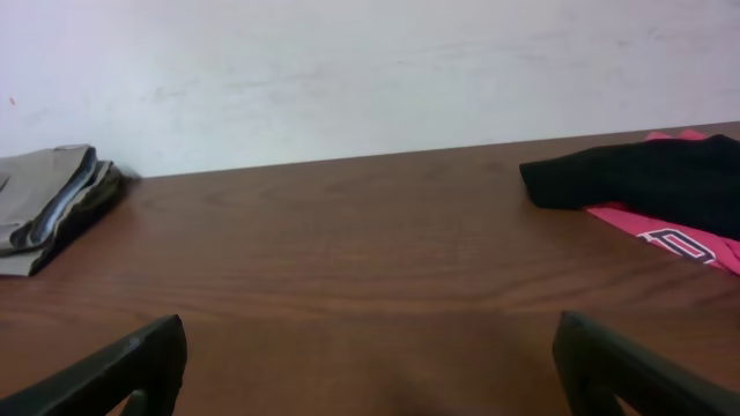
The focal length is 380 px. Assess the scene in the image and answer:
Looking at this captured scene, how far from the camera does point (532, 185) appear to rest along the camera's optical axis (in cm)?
42.5

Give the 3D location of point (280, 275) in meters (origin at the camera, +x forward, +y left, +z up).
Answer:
(0.388, 0.089, -0.071)

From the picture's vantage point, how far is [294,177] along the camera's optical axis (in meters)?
0.588

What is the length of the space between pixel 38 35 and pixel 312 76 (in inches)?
16.79

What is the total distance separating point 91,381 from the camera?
66mm

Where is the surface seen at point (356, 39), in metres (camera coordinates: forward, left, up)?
(0.512, 0.014, 0.228)

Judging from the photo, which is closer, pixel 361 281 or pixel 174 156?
pixel 361 281

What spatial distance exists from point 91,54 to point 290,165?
343mm

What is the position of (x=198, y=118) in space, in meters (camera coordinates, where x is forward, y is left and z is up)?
(0.605, 0.273, 0.143)

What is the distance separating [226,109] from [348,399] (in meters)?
0.486

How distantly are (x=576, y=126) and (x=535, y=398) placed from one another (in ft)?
1.406

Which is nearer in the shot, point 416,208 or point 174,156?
point 416,208

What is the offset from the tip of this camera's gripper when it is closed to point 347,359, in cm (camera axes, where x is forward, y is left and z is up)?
(19.4, 1.5, -8.3)

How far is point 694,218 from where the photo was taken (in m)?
0.326

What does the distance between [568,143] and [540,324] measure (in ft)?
1.155

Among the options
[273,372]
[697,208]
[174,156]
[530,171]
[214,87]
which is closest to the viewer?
[273,372]

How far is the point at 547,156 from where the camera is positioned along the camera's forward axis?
524 mm

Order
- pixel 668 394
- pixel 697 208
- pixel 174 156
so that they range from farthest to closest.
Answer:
1. pixel 174 156
2. pixel 697 208
3. pixel 668 394

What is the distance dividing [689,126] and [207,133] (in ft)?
2.365

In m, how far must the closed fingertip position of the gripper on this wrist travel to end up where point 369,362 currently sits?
0.206

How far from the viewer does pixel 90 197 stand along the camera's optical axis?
55.2 centimetres

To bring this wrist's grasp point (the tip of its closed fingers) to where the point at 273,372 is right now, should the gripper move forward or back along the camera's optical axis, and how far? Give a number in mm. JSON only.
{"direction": "forward", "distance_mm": 193}

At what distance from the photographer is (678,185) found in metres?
0.346

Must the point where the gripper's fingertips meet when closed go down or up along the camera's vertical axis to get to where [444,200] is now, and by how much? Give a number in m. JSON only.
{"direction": "up", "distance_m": 0.042}

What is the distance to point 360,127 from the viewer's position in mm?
577

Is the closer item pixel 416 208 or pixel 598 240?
pixel 598 240

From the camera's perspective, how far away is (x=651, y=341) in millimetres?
264
